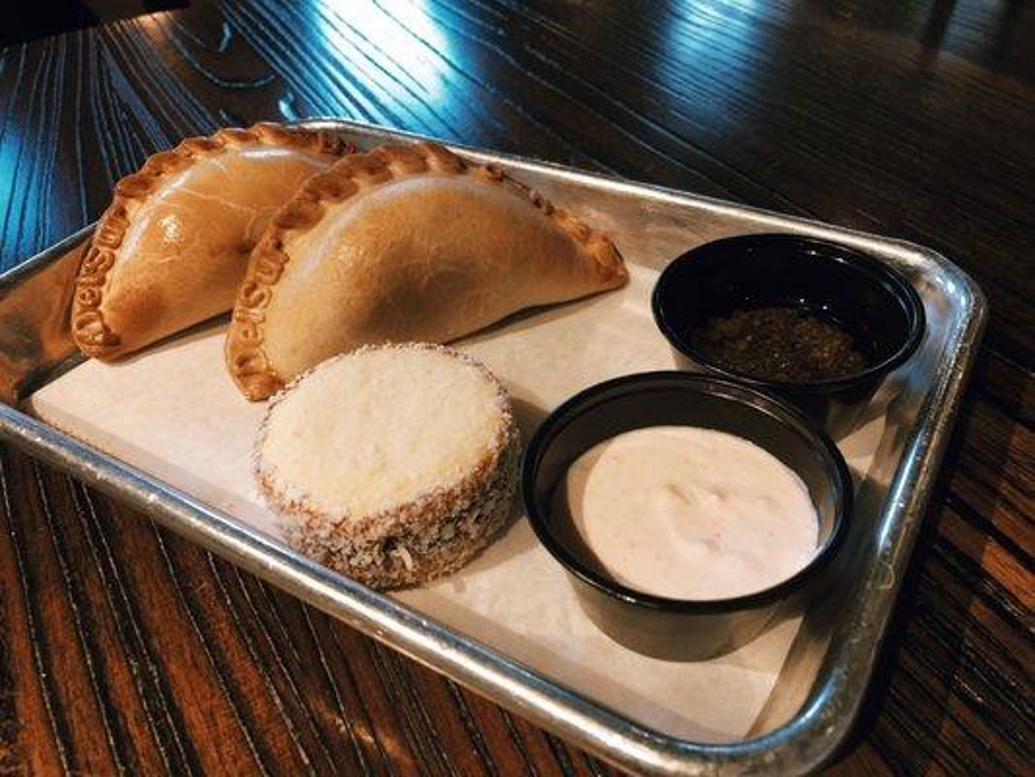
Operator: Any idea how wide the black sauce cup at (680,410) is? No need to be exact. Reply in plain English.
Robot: A grasp on the black sauce cup at (680,410) requires a jaw opening of about 76 millimeters.
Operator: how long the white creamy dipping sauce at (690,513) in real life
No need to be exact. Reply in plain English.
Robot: The maximum extent of the white creamy dipping sauce at (690,513) is roughly 61 millimeters.
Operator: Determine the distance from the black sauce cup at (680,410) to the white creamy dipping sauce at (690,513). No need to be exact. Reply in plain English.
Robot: Straight-line distance, the black sauce cup at (680,410) to the white creamy dipping sauce at (690,513): 35 millimeters.
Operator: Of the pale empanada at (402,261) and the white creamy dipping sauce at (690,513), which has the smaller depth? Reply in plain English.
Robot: Between the pale empanada at (402,261) and the white creamy dipping sauce at (690,513), the one more in the foreground is the white creamy dipping sauce.
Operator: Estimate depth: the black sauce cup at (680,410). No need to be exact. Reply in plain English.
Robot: As far as I can tell, the black sauce cup at (680,410) is 316 millimeters from the camera.
